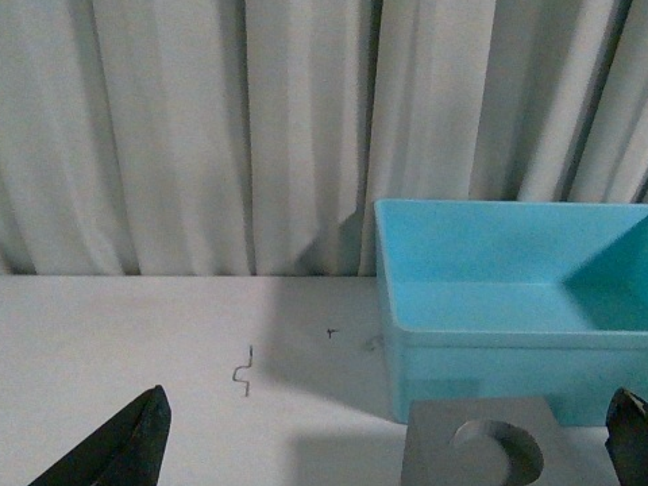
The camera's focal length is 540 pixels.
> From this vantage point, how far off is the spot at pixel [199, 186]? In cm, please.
About 56.2 cm
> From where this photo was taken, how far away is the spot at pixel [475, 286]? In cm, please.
About 60.0 cm
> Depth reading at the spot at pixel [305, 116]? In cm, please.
About 52.3 cm
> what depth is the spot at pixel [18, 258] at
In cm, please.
About 61.7 cm
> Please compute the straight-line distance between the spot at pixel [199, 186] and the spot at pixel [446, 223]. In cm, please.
About 26.0 cm
